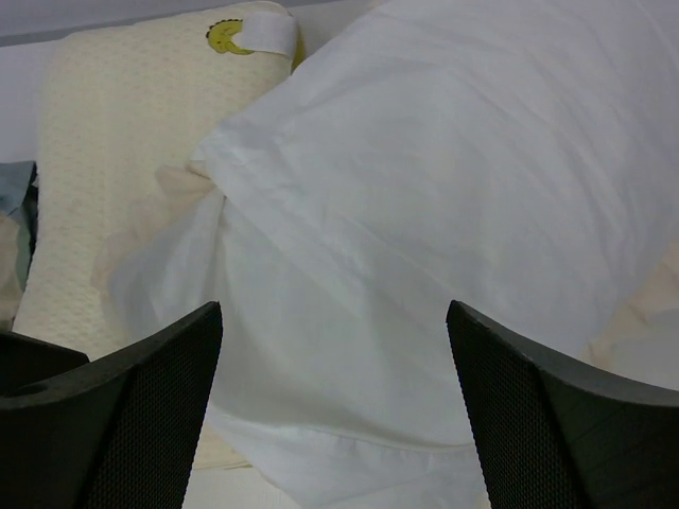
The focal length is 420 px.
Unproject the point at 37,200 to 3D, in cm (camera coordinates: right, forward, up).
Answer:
(-37.5, 51.4, 6.8)

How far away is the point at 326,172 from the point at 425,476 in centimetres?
21.4

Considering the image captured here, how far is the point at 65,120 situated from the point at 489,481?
23.68 inches

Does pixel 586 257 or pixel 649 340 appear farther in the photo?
pixel 649 340

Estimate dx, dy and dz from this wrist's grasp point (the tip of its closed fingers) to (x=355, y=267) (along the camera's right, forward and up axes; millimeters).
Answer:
(13, 102, 13)

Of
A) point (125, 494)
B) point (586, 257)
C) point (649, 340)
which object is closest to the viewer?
point (125, 494)

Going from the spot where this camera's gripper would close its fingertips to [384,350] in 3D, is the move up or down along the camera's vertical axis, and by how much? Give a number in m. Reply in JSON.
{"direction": "down", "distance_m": 0.038}

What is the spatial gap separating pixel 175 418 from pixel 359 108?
0.225 m

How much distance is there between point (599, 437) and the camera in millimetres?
64

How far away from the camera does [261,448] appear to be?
0.244 meters

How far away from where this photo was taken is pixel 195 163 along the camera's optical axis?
325mm

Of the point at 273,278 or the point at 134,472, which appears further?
the point at 273,278

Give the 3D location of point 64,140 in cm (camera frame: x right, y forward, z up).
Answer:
(-33.9, 51.0, 14.3)

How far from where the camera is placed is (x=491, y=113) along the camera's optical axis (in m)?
0.266

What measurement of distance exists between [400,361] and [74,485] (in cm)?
21.0

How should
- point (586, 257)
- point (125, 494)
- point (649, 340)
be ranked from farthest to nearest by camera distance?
point (649, 340), point (586, 257), point (125, 494)

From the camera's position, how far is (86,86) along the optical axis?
0.514 m

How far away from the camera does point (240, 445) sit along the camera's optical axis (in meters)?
0.244

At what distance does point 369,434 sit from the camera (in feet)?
0.861

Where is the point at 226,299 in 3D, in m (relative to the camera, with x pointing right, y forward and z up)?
(-0.072, 0.271, -0.029)

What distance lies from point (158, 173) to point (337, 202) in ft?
0.578

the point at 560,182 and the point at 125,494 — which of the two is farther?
the point at 560,182

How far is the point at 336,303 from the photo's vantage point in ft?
0.835

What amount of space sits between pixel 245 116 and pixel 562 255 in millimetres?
242

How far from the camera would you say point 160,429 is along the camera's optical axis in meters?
0.100

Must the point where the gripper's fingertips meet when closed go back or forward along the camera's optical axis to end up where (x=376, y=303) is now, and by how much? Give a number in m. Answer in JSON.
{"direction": "forward", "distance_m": 0.104}

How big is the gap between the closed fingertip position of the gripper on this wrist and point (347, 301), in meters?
0.105
